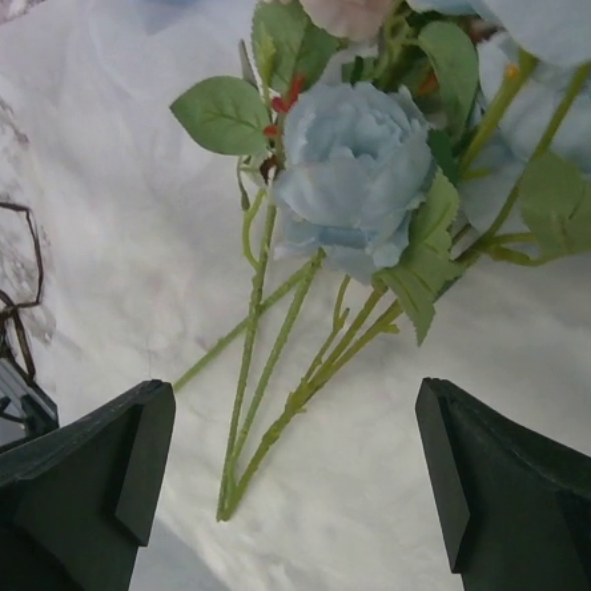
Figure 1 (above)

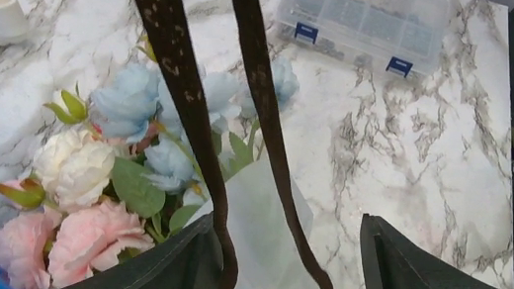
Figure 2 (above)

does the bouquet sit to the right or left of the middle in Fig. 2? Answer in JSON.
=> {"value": "left"}
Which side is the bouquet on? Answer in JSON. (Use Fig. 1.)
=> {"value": "right"}
